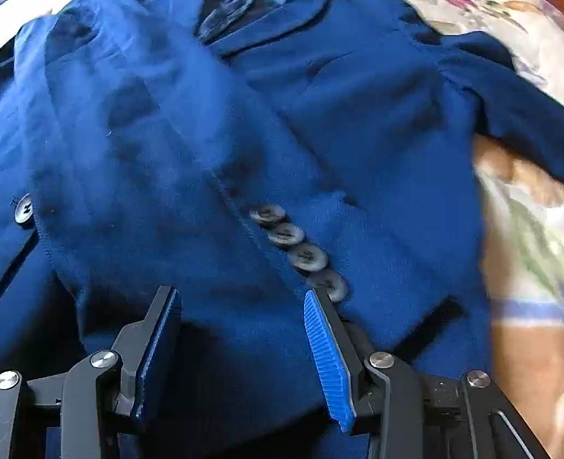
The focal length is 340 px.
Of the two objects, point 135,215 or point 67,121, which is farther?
point 67,121

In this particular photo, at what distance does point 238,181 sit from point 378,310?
86mm

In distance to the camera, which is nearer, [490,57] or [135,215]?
[135,215]

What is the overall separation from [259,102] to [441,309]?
152mm

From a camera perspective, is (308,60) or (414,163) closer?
(414,163)

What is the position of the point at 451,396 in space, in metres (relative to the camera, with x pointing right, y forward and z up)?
(0.043, 0.069, -0.042)

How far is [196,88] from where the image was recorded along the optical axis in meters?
0.197

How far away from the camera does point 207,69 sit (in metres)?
0.209

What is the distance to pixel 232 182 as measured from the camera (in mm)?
155

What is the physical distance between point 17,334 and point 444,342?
16.6 cm

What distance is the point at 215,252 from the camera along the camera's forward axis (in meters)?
0.133

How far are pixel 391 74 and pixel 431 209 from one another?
0.117 m

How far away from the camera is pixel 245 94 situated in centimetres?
19.6

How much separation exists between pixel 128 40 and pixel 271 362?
0.272 metres

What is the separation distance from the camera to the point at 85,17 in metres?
0.263

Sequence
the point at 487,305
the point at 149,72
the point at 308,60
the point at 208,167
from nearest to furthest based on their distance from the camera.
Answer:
the point at 487,305
the point at 208,167
the point at 149,72
the point at 308,60

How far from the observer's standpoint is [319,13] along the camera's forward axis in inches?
11.65

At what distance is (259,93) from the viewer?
8.10 inches

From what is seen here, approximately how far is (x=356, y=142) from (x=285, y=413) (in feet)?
0.470

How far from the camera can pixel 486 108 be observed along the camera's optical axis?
0.209 m

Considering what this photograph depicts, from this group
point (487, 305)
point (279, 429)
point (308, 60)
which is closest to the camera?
point (279, 429)

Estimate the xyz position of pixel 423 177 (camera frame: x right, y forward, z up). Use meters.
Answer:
(0.079, 0.173, 0.027)

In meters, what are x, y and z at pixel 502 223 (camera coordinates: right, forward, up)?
(0.140, 0.179, 0.002)
